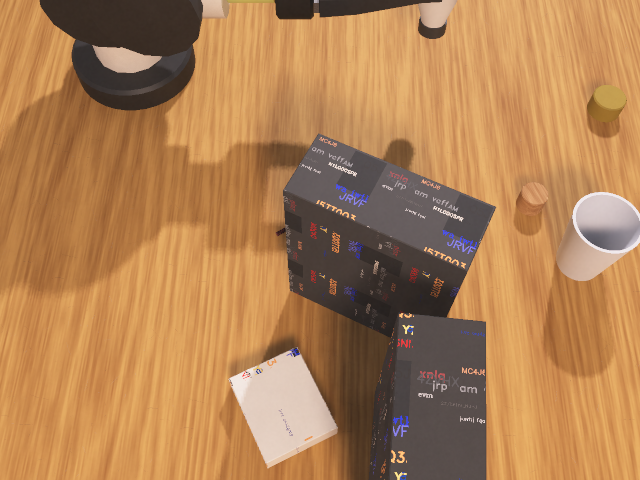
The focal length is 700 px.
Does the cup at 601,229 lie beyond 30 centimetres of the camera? Yes.
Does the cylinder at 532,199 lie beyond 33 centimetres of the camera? Yes.
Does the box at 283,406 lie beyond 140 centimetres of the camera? No.
